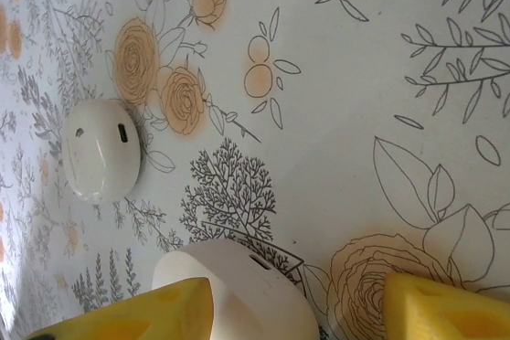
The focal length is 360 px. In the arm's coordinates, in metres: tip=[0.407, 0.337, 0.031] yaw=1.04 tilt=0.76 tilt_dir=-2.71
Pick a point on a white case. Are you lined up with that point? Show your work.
White case: at (251, 303)
Where the gripper would land, going straight down: (331, 275)
Error right in the image ≈ -0.010 m
Error up in the image ≈ -0.004 m
Image right, in the arm's axes = (cos(yaw), sin(yaw)) = (cos(1.04), sin(1.04)) = (0.506, 0.862)
Image up, in the arm's axes = (-sin(yaw), cos(yaw)) = (-0.862, 0.506)
Move = error right × image right + error up × image up = -0.010 × (0.506, 0.862) + (-0.004) × (-0.862, 0.506) = (-0.002, -0.011) m
Target = tip + move = (0.407, 0.337) + (-0.002, -0.011) = (0.405, 0.326) m
Length of the move = √((-0.002)² + (-0.011)²) = 0.011 m
Lined up (within 0.02 m)? 0.011 < 0.02, so yes
